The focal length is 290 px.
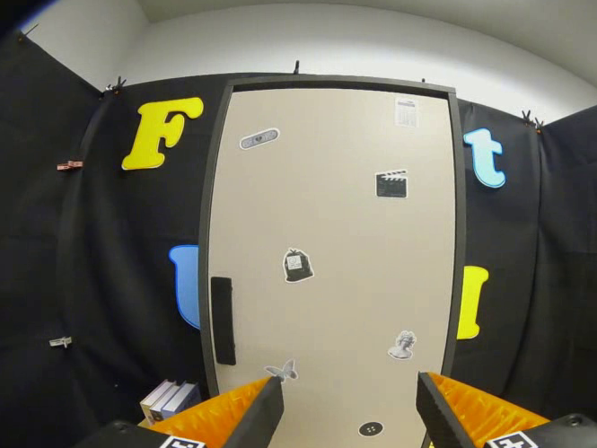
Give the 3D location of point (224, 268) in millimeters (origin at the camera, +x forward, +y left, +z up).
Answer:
(418, 109, -72)

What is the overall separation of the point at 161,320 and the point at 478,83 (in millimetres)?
1592

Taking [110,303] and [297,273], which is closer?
[297,273]

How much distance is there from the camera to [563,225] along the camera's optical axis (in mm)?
702

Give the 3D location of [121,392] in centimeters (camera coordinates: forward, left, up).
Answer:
(74.8, 68.5, -65.0)

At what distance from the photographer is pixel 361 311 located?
38.0cm

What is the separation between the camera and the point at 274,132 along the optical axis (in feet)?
1.45

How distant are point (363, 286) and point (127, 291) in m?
0.82

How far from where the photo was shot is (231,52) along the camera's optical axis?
3.562ft

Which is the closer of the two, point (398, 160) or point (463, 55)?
point (398, 160)

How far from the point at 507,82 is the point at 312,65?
878 mm

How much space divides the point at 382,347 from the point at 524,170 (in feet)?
3.26

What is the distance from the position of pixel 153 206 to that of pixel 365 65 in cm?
99.3

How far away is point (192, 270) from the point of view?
830 mm

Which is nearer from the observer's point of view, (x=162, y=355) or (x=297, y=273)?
(x=297, y=273)

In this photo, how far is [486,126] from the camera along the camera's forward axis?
0.91 meters

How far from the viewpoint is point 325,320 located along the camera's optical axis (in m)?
0.39

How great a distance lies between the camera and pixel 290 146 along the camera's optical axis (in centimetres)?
43.4

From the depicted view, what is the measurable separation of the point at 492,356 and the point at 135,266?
51.14 inches

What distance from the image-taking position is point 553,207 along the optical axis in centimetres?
75.9

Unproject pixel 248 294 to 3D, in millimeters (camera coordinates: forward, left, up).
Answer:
(407, 74, -112)
